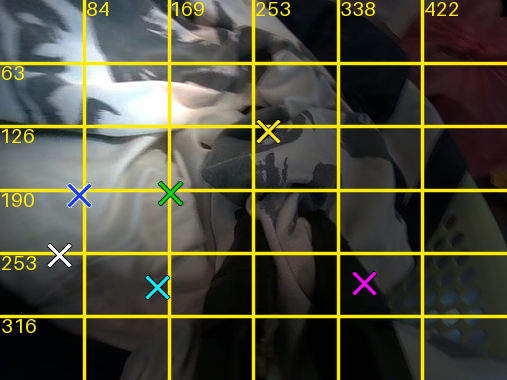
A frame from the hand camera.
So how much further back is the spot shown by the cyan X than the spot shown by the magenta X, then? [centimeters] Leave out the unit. 4.6
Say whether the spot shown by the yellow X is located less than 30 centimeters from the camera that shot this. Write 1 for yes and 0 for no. 1
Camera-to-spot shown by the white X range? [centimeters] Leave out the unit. 10.5
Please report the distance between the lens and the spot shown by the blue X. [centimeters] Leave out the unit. 11.2
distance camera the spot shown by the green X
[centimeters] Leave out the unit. 12.6
